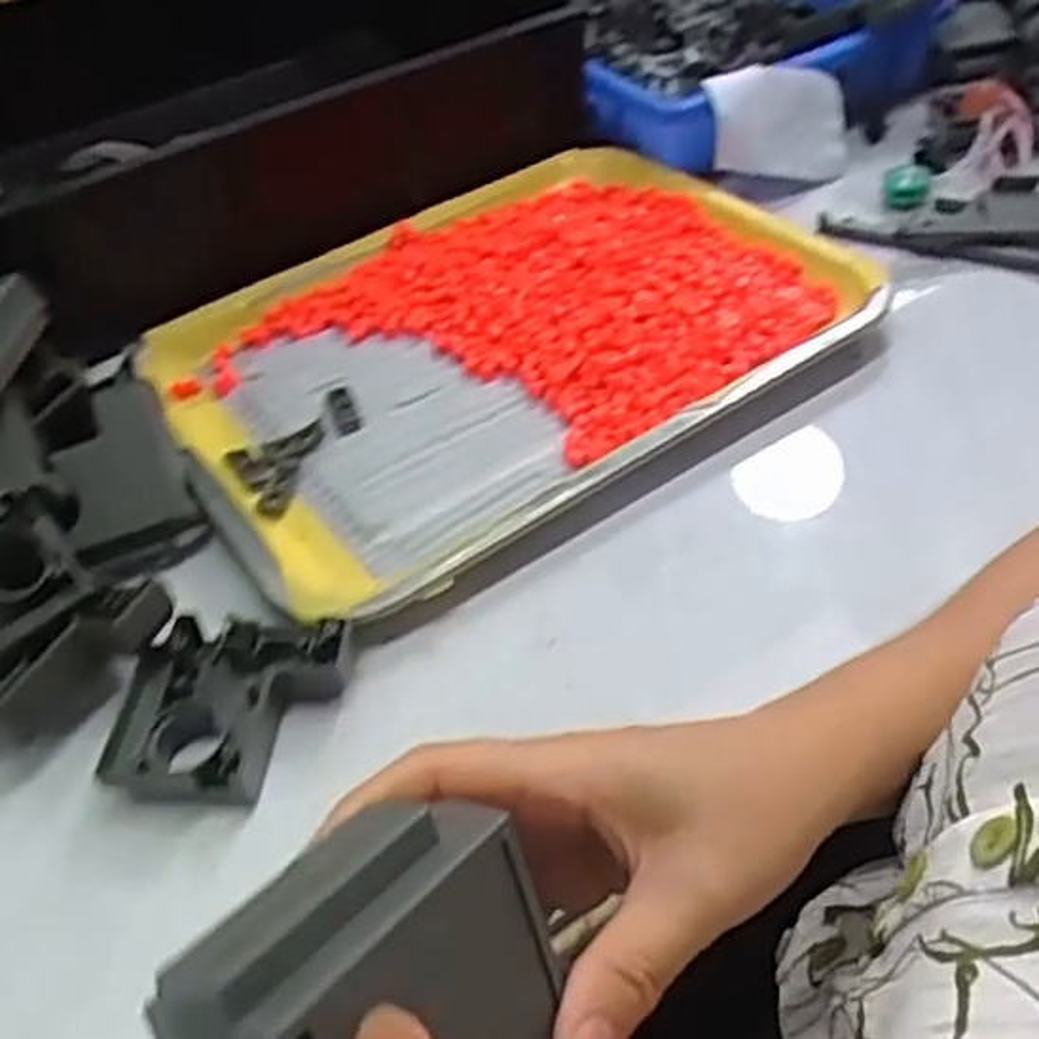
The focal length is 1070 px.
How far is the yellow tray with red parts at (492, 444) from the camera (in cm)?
56.3
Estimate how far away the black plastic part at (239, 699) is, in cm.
41.0
